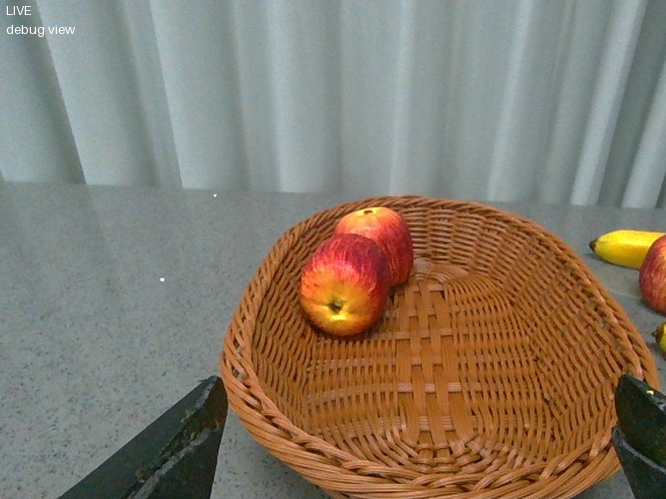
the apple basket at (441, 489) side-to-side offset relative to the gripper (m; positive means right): +0.02
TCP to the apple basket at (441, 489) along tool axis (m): 0.03
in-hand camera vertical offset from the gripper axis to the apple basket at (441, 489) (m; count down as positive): +0.08
